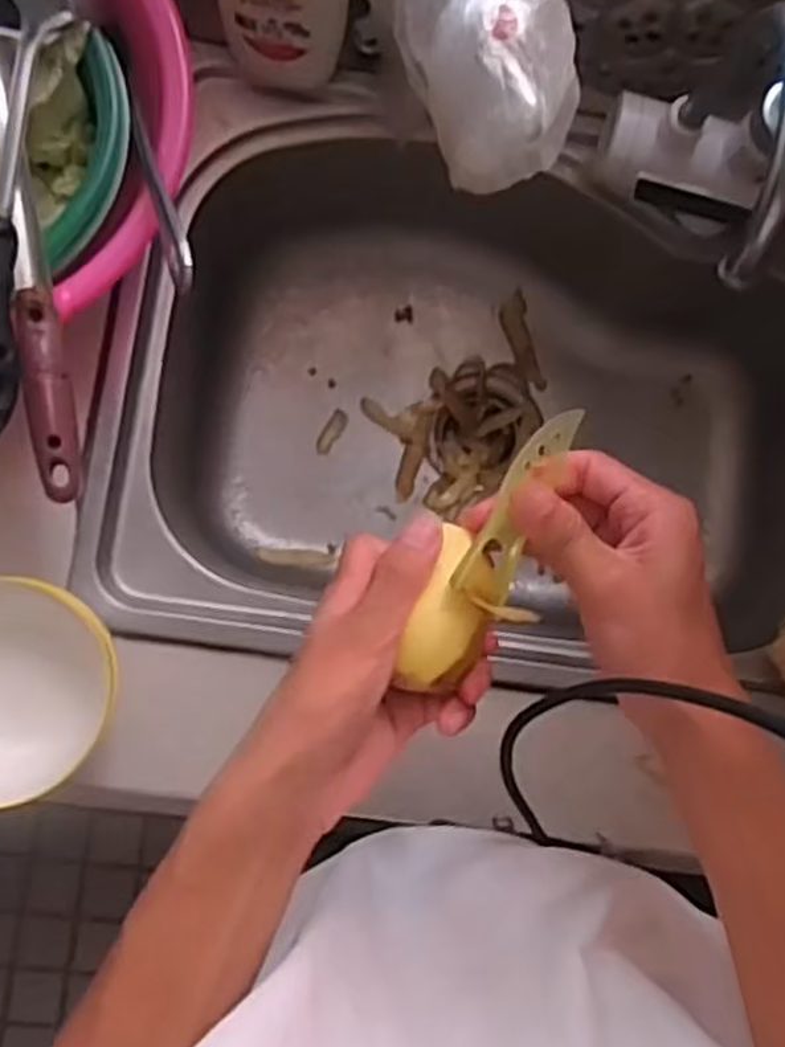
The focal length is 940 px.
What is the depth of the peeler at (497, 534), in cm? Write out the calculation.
Endpoints: (570, 410), (498, 620)
Real span ≈ 10.2 cm
Span in pixels = √((570 − 498)² + (620 − 410)²) = 222 px
Distance from the camera = focal length × real span ÷ span in pixels = 940 × 10.2 ÷ 222 = 43.2 cm
